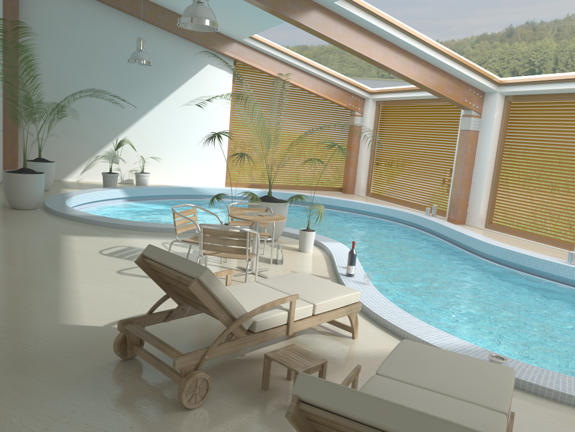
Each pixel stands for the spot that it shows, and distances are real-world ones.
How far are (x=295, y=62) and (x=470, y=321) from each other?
33.7 feet

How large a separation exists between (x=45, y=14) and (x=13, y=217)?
6.56m

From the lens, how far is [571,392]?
3.57 m

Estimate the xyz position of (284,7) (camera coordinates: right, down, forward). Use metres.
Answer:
(-0.06, -3.79, 9.04)

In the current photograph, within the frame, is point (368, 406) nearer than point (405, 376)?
Yes

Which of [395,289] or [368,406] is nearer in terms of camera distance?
[368,406]

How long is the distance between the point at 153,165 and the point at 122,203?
2.18 m

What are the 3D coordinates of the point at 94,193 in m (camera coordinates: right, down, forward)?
(-4.28, -0.49, 11.02)

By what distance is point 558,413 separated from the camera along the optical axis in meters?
3.42

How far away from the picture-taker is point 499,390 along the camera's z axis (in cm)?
272

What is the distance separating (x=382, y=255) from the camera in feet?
29.2

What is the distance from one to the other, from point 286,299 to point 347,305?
2.74 feet

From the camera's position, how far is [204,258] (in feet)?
21.7

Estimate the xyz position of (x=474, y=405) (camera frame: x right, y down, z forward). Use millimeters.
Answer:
(955, 970, 2548)

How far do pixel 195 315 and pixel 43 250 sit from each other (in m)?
2.84

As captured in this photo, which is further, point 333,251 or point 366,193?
point 366,193

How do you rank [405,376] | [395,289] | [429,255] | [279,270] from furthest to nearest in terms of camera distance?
[429,255] > [395,289] > [279,270] > [405,376]

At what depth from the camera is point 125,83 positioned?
1312cm

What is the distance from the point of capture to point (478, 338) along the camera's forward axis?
211 inches

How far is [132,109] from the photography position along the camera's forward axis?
1330 cm

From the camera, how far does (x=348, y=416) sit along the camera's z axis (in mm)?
1680

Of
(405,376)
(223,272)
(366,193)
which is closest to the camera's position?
(405,376)

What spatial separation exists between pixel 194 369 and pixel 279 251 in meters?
4.36
